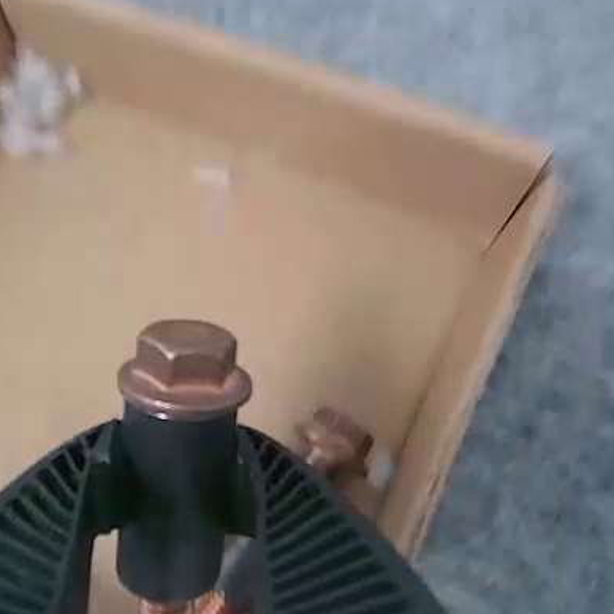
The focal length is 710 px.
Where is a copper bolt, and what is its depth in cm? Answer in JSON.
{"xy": [184, 375], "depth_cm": 10.6}
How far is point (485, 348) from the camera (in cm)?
15.3
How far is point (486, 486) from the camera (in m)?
0.18
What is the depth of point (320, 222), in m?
0.21
